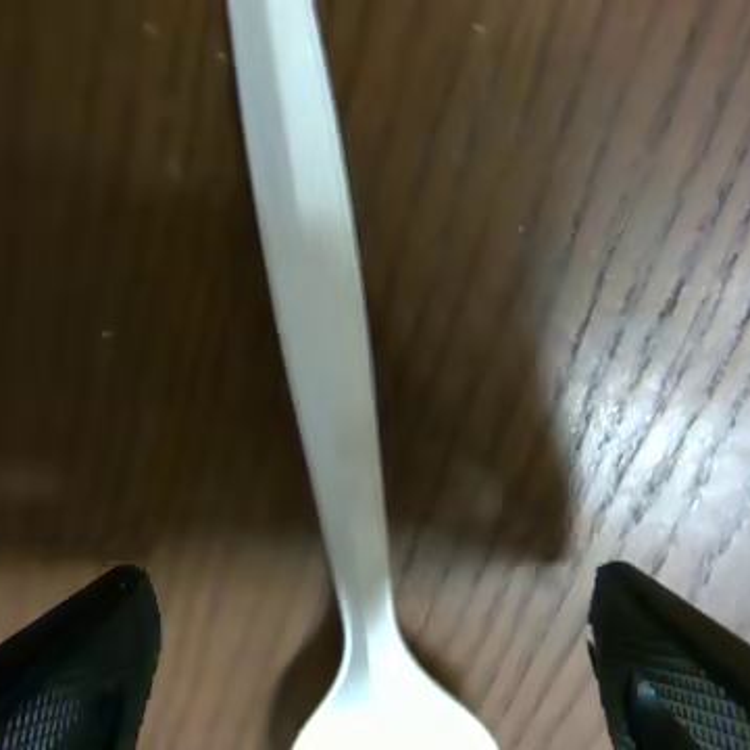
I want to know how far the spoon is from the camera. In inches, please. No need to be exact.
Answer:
The spoon sits about 5 inches away.
